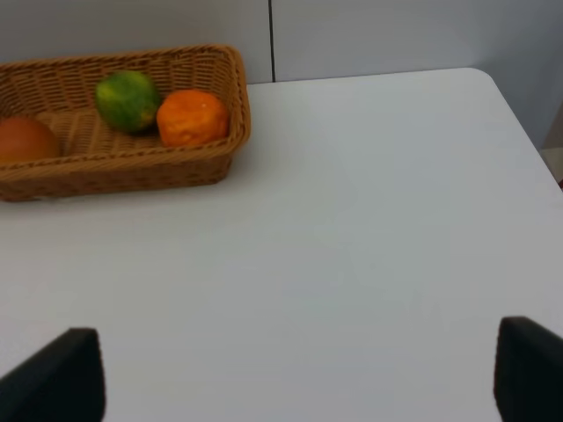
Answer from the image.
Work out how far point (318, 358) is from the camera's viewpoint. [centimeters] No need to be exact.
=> around 41 centimeters
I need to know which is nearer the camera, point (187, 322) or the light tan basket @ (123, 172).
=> point (187, 322)
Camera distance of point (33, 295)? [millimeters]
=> around 461 millimeters
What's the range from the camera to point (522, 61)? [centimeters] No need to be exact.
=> around 65 centimeters
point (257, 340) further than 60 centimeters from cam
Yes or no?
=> no
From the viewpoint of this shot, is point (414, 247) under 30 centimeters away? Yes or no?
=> no
